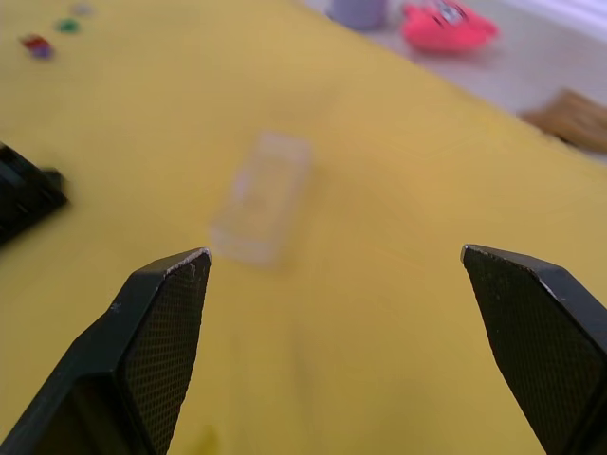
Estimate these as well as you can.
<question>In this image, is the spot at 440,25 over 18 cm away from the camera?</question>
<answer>Yes.</answer>
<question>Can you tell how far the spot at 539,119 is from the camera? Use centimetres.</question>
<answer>About 33.7 cm.</answer>
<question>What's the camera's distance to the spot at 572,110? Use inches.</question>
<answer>13.6 in or so.</answer>
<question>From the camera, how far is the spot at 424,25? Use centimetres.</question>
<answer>I'd estimate 40.4 cm.</answer>
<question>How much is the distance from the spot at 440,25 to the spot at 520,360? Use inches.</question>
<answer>About 16.6 in.</answer>
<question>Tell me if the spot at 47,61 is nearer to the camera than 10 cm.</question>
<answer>No.</answer>
